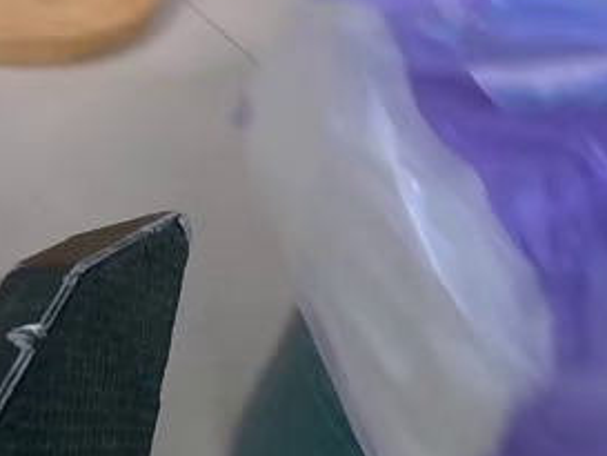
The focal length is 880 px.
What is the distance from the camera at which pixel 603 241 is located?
0.131m

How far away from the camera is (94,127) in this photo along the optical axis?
286 millimetres

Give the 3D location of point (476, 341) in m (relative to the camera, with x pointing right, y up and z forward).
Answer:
(0.023, -0.015, 0.115)

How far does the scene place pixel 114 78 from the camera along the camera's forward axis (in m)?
0.301

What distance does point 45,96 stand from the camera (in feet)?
0.945

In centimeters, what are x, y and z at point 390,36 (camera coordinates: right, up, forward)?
(1.4, 3.1, 14.0)

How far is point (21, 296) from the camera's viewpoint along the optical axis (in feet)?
0.252

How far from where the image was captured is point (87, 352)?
79 mm

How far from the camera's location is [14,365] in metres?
0.069

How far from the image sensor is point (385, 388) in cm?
12.6

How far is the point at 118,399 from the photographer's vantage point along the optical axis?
8.5 centimetres

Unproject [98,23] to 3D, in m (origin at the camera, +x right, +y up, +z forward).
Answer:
(-0.069, 0.070, 0.303)
